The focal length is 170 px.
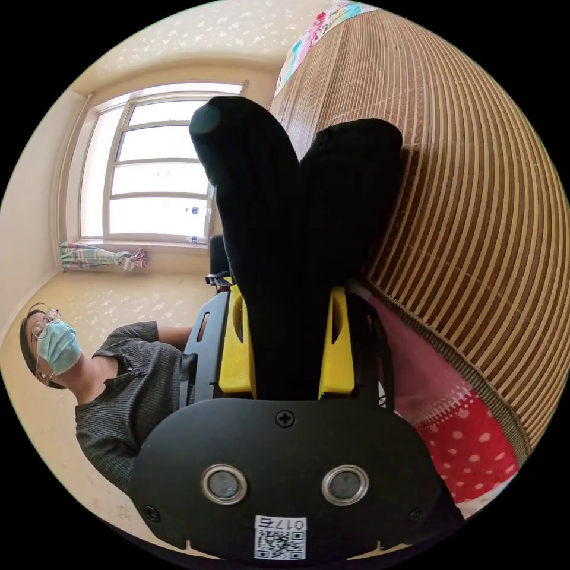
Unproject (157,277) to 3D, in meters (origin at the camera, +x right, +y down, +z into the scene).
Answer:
(-1.476, -0.178, 1.590)

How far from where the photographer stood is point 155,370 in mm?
314

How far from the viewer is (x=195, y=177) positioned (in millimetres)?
1436

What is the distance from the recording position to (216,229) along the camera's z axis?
1.701 m

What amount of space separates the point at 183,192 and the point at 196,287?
43.35 inches

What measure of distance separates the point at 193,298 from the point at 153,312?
1.341 feet

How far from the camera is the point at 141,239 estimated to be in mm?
1523

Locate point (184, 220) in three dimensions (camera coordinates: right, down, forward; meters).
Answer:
(-1.186, -0.845, 1.638)

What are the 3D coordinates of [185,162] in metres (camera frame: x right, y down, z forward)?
(-1.096, -1.425, 1.293)

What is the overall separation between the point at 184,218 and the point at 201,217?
0.721ft

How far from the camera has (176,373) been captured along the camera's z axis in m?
0.355

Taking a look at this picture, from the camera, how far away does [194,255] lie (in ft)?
5.690

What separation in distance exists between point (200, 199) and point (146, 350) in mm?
1828

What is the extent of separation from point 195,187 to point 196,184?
42 mm

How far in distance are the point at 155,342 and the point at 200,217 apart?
1723 mm

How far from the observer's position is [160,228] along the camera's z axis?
1587 millimetres

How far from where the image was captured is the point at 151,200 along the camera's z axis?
138.4 cm

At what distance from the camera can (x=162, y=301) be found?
131.1cm
